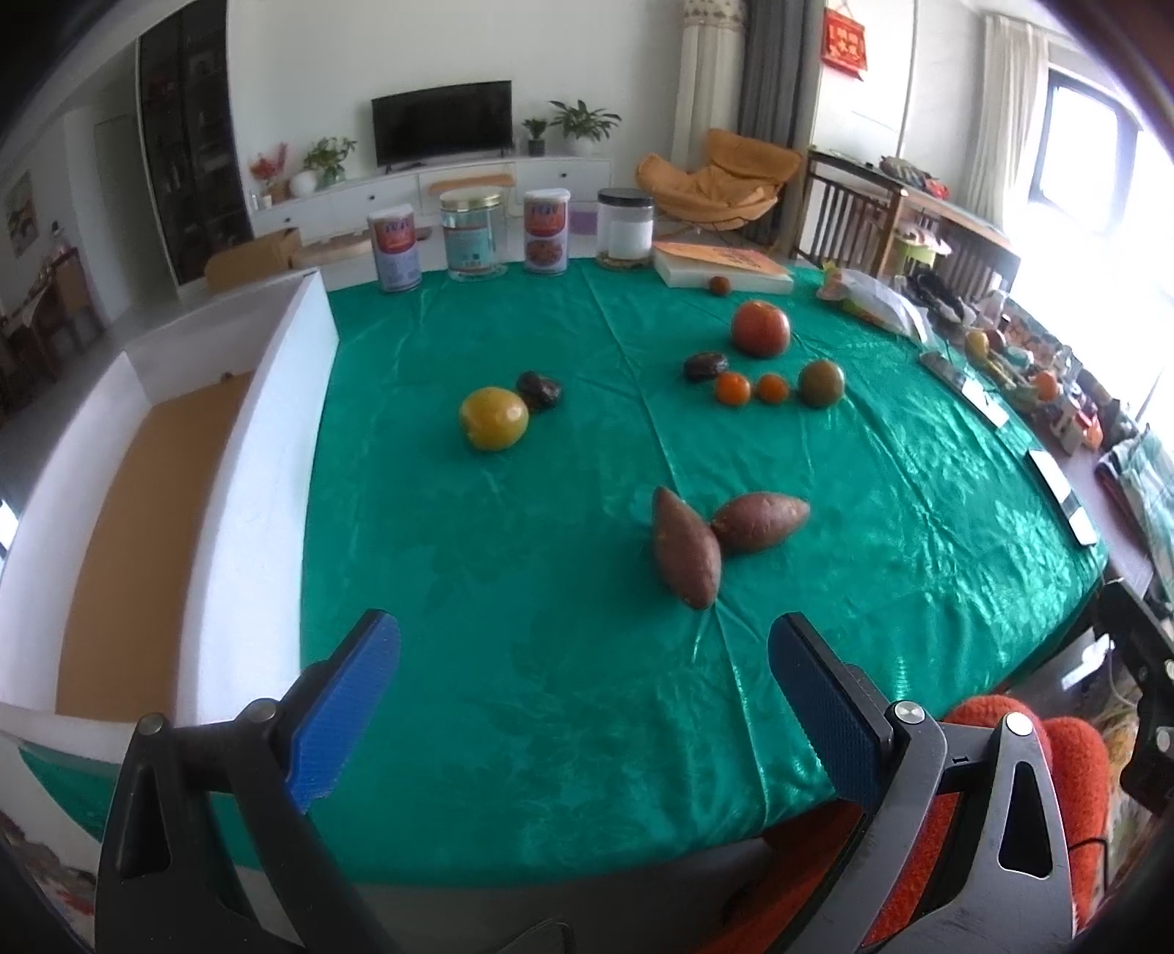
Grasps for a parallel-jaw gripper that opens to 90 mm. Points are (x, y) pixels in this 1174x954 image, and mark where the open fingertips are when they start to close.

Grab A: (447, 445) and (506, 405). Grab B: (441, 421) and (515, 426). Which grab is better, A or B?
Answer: A

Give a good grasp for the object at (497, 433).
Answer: [[445, 429], [545, 431]]

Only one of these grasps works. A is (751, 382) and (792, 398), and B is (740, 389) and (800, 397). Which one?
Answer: A

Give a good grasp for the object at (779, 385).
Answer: [[747, 388], [792, 395]]

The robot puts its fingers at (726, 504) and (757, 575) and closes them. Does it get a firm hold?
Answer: Yes

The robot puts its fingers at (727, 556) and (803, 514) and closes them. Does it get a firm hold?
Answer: No

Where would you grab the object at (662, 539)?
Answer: [[710, 500], [736, 586]]

